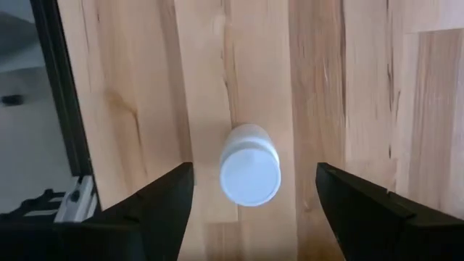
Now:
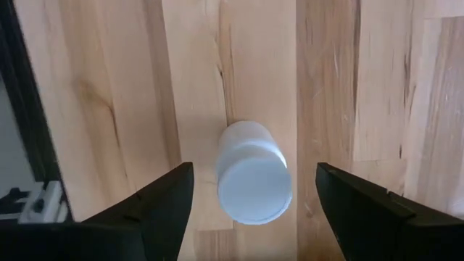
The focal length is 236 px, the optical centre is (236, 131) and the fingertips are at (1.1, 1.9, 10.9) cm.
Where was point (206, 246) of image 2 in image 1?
[214, 239]
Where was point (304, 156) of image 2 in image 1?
[300, 156]
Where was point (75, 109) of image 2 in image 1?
[105, 114]
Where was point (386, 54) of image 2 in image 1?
[370, 64]
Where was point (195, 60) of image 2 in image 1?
[204, 74]
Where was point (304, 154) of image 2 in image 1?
[300, 155]
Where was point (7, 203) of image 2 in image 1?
[42, 201]
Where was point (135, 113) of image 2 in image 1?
[154, 118]
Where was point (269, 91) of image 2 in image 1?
[267, 99]
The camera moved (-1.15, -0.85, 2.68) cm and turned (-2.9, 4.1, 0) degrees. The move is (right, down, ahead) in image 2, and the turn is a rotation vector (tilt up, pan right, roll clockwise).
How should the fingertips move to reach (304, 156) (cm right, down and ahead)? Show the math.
Same point in image 1: (300, 156)
Lens distortion: small
With the camera's turn undone = (300, 156) rotated by (2.9, -4.1, 0) degrees = (282, 144)
Parallax in x = 282 - 304 = -22 px
Pixels from centre = 282 - 236 = 46 px
Depth = (focal length * move right - pixels from centre * move ahead) / parallax = (236 * (-1.15) - 46 * 2.68) / (-22) = (-271.4 - 123.28) / (-22) = -394.68 / (-22) = 17.9 cm
Right of the camera = (x - centre x) * depth / focal length = (304 - 236) * 17.9 / 236 = 5.2 cm
Down from the camera = (y - centre y) * depth / focal length = (156 - 131) * 17.9 / 236 = 1.9 cm
Offset = (right, down, depth) - fingertips = (5.2, 1.9, 17.9) - (1.1, 1.9, 10.9) = (4.1, 0.0, 7.0) cm
Between the fingers? no
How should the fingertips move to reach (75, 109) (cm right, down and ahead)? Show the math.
Same point in image 1: (105, 114)
Lens distortion: small
With the camera's turn undone = (105, 114) rotated by (2.9, -4.1, 0) degrees = (81, 101)
Parallax in y = 101 - 109 = -8 px, too small to triangulate
Estimated depth ~ 17.5 cm
Right of the camera ~ -12.1 cm
Down from the camera ~ -1.7 cm
Offset = (right, down, depth) - fingertips = (-12.1, -1.7, 17.5) - (1.1, 1.9, 10.9) = (-13.2, -3.6, 6.6) cm
Between the fingers? no
